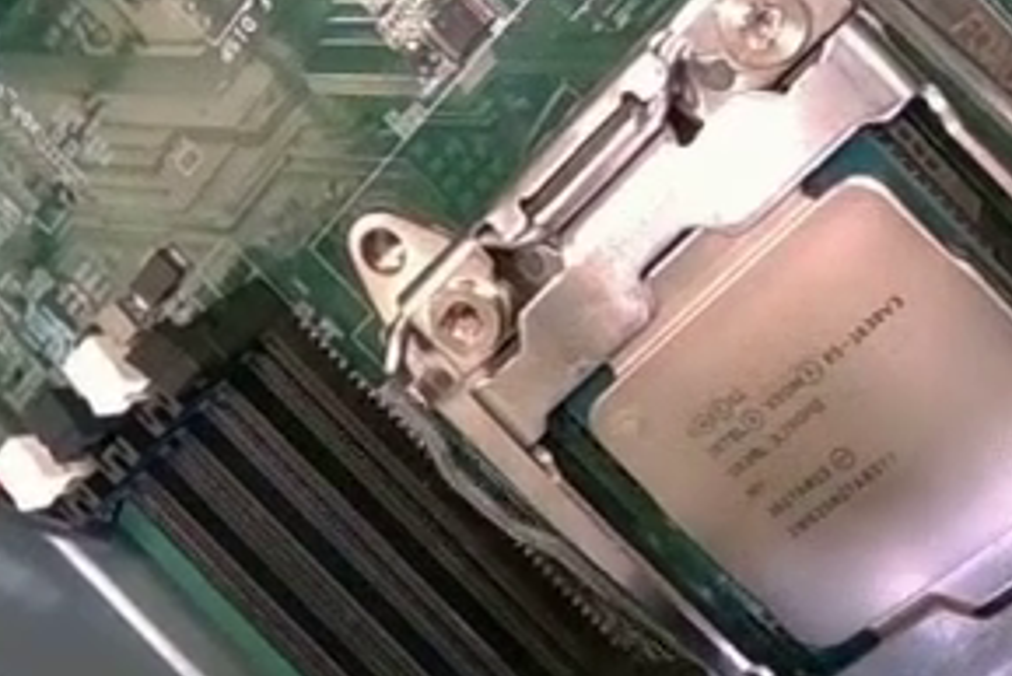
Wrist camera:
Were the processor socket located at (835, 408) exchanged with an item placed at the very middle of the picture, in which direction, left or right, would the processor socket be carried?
Left
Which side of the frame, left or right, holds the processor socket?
Right
